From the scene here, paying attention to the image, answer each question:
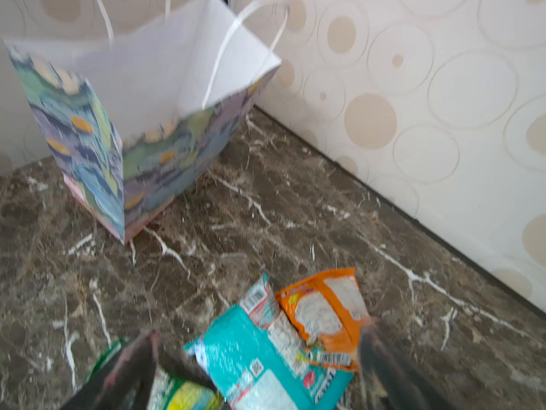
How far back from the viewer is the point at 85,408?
0.06m

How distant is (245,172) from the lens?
0.52 meters

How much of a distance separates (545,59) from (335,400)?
0.45m

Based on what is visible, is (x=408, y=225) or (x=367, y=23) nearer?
(x=367, y=23)

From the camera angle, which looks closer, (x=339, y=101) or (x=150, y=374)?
(x=150, y=374)

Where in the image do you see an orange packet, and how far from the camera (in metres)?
(327, 308), 0.321 metres

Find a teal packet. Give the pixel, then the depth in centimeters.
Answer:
(259, 376), 29.2 centimeters

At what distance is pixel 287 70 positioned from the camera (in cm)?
58.2

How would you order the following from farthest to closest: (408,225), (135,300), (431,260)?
(408,225)
(431,260)
(135,300)

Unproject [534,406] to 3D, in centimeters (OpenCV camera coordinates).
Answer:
(32.4, 23.4, 35.4)

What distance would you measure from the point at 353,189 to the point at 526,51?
0.960ft

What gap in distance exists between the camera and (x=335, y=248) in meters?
0.45

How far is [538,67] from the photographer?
332mm

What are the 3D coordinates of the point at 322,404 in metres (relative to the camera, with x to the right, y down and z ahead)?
(0.055, 0.212, 0.309)

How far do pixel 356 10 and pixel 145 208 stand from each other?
1.478 feet

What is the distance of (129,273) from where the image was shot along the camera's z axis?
0.37 metres

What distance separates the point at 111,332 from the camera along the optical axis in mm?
322

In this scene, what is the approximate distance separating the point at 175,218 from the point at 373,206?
1.217ft

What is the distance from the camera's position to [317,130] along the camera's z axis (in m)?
0.60
